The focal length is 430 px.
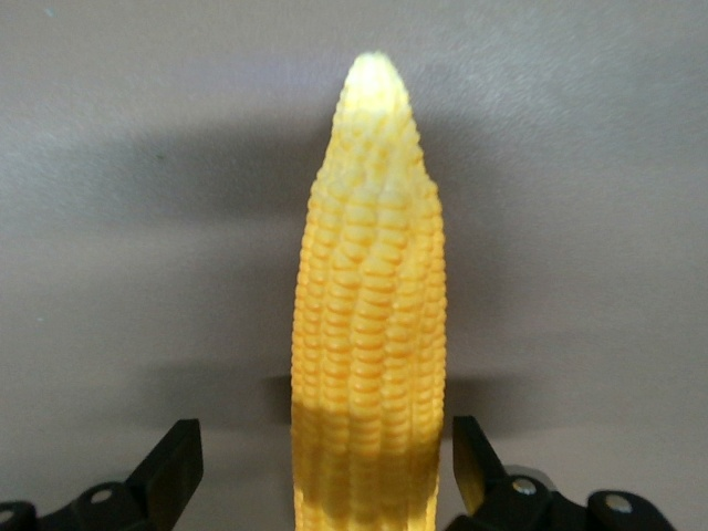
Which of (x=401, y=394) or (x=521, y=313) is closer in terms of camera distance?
(x=401, y=394)

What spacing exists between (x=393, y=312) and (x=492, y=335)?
0.184 ft

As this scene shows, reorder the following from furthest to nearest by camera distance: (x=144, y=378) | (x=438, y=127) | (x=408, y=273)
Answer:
1. (x=144, y=378)
2. (x=438, y=127)
3. (x=408, y=273)

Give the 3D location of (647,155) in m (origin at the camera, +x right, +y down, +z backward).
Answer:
(0.091, -0.035, -0.132)

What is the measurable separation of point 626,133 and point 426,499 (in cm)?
13.0

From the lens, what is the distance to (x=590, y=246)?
0.14 meters

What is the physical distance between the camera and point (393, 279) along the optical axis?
11.5cm

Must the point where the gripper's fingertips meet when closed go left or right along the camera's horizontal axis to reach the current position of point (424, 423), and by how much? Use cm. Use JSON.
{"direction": "right", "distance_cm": 3.1}

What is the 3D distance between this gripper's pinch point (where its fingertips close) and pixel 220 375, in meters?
0.05

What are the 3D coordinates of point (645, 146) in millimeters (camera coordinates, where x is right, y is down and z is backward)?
(90, -38, -132)

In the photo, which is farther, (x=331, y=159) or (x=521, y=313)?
(x=521, y=313)

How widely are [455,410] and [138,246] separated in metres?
0.13

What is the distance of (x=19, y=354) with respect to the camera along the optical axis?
0.17 meters

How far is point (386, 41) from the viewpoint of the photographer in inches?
5.10

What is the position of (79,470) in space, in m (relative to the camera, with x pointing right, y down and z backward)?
(-0.124, 0.091, -0.190)

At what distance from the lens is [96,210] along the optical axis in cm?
15.3

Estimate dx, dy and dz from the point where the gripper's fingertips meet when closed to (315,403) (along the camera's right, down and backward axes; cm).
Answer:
(-0.1, -2.0, 3.8)

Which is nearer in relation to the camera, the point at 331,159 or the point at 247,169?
the point at 331,159

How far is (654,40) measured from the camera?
123 mm

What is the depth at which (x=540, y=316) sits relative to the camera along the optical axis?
5.93 inches

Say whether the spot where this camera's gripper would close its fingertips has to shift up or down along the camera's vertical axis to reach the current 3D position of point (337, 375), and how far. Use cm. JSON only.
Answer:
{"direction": "up", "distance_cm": 2.9}

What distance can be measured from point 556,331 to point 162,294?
0.478ft

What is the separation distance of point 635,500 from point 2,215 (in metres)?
0.21

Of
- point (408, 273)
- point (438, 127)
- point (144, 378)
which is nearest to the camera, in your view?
point (408, 273)

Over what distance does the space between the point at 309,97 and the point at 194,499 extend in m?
0.18

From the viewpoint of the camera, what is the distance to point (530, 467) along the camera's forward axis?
16.9 cm

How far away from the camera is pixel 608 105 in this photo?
0.424 ft
